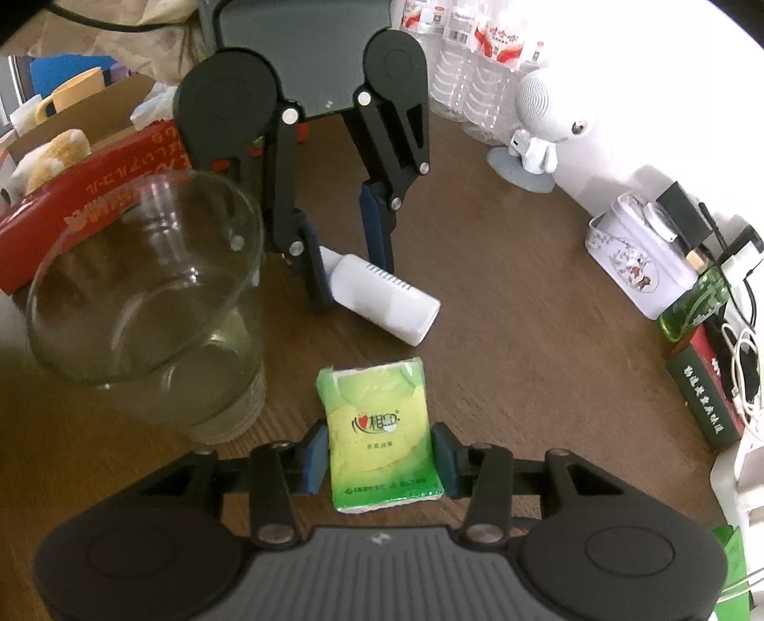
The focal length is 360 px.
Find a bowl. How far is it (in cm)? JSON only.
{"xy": [143, 296], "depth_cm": 12.6}
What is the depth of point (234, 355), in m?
0.10
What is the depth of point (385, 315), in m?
0.19
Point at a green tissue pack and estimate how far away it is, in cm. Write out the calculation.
Position in the image: (380, 433)
Endpoints: (370, 367), (389, 507)
Apparent size = √((389 − 370)² + (507 − 367)²) = 141 px
True size ≈ 5.9 cm
Depth = focal length × true size / apparent size = 360 × 5.9 / 141 = 15.1 cm
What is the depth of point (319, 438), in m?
0.12
